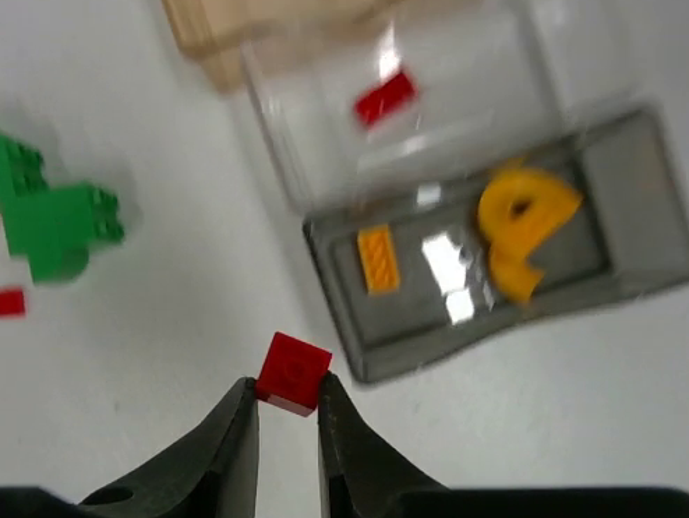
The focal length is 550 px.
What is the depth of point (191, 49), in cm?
24.0
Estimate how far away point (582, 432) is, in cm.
30.6
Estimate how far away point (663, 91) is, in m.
0.293
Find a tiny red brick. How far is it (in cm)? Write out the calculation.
Position in the image: (296, 366)
Edge pixels: (263, 363), (318, 384)
Apparent size = √((318 - 263)² + (384 - 363)²) = 59 px
Physical size ≈ 1.5 cm
Distance from the camera = focal length · physical size / apparent size = 550 · 1.5 / 59 = 14.0 cm
